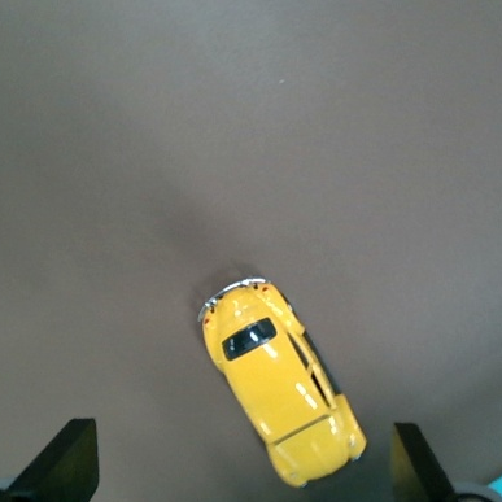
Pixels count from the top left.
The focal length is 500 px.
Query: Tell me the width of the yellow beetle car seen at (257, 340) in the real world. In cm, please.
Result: 4.3 cm
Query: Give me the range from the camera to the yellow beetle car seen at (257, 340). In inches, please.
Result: 9.2 in
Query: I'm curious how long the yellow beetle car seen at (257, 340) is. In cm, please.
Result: 10.5 cm
